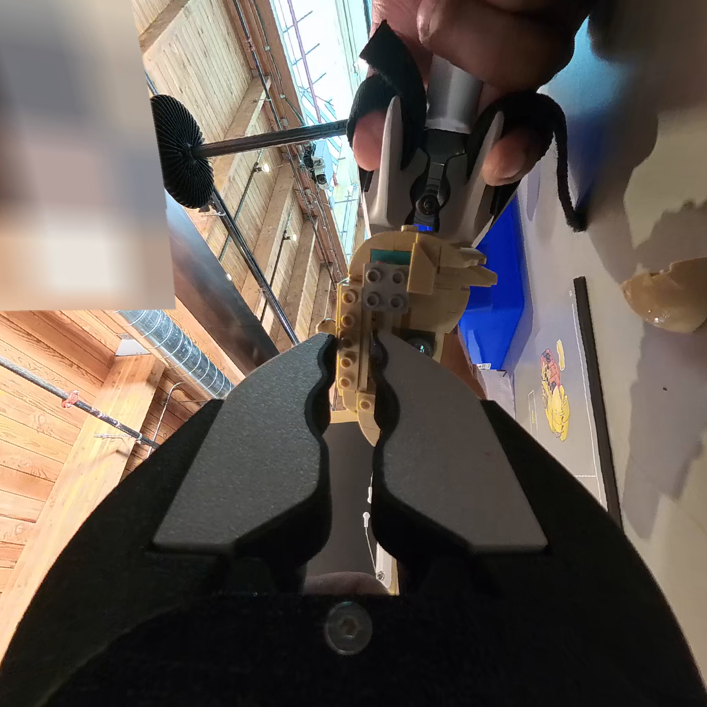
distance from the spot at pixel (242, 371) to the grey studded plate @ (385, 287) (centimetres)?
About 398.3 cm

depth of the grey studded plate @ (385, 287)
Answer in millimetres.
About 131 mm

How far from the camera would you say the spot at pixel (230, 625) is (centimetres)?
About 4.8 cm

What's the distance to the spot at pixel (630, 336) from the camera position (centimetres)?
About 14.4 cm

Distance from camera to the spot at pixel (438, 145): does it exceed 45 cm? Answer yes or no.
No

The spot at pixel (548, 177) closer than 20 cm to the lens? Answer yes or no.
No

